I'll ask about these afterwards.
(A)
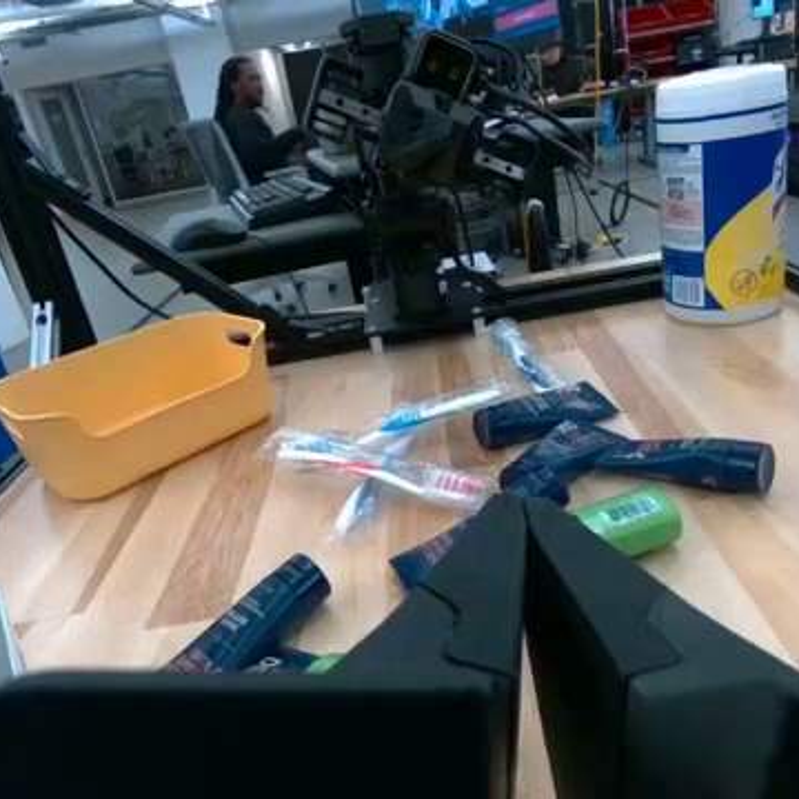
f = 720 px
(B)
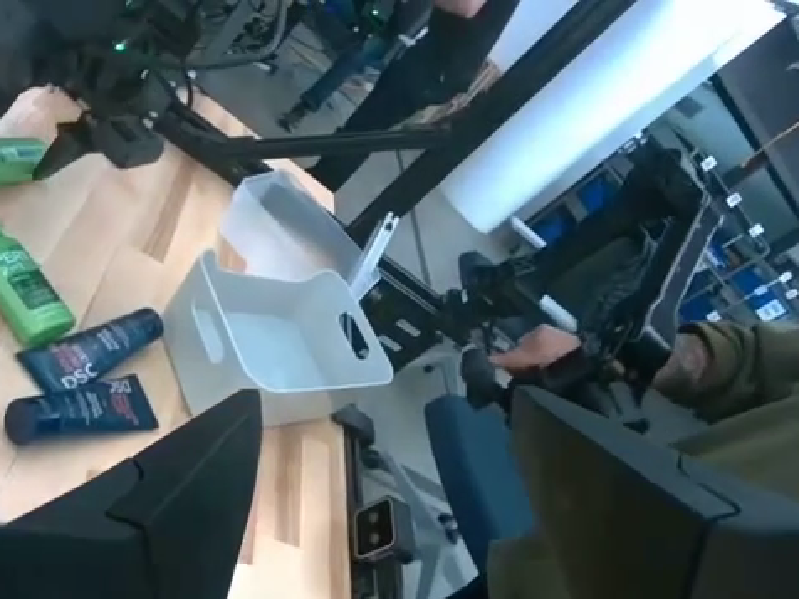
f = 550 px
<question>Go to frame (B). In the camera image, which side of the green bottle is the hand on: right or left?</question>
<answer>right</answer>
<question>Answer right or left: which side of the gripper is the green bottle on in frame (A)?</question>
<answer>right</answer>
